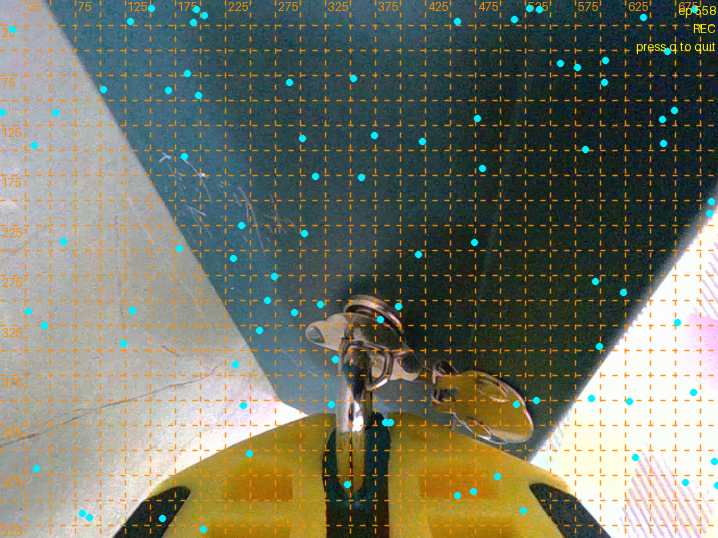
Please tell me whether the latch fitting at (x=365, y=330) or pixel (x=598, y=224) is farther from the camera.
The latch fitting at (x=365, y=330) is further away.
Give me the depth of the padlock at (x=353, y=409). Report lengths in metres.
The depth is 0.071 metres.
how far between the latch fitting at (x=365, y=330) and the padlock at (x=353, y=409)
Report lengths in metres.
approx 0.014 metres
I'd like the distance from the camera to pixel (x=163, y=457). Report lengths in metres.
Estimated at 0.106 metres.
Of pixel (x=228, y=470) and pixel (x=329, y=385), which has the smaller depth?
It looks like pixel (x=228, y=470) is nearer.
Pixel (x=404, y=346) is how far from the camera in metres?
That's 0.076 metres.
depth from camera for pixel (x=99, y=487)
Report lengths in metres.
I'd say 0.090 metres.
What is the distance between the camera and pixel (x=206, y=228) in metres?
0.081 metres.
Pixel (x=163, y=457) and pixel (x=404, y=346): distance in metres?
Straight line: 0.070 metres.
